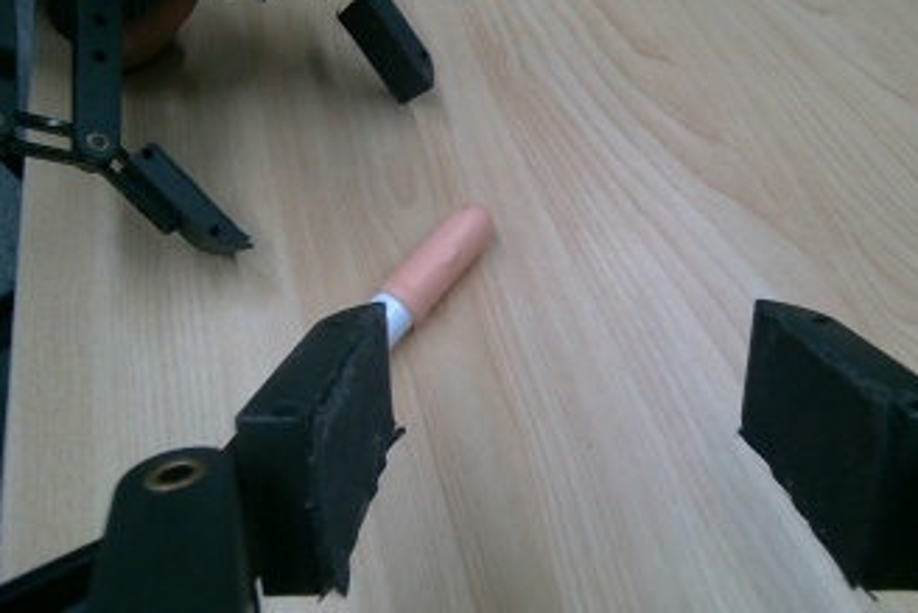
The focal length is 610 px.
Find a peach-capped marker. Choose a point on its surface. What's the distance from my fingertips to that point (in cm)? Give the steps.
Where the fingertips would meet: pixel (564, 346), depth ~ 11.2 cm
Peach-capped marker: pixel (454, 244), depth ~ 19.2 cm
Forward = object depth - fingertip depth = 19.2 - 11.2 = 8.0 cm
Right of the fingertips ~ -2.8 cm
Down from the fingertips ~ -2.6 cm
Total distance = sqrt(forward**2 + right**2 + down**2) = sqrt(8.0**2 + (-2.8)**2 + (-2.6)**2) = 8.9 cm
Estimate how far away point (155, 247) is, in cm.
20.1
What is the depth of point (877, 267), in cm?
21.9
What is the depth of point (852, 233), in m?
0.227
